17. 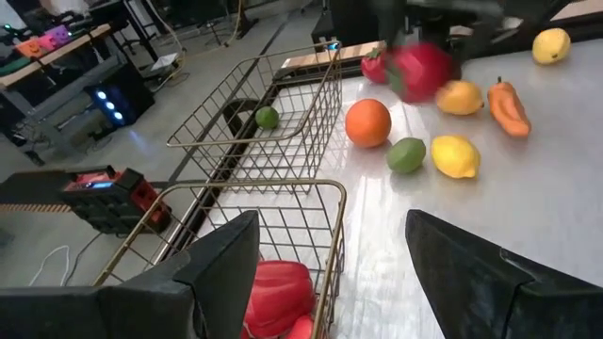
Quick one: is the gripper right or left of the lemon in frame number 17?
Left.

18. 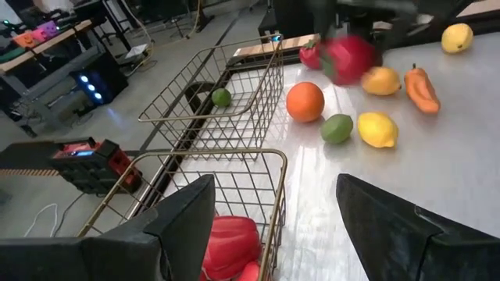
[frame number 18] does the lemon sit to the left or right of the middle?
Right.

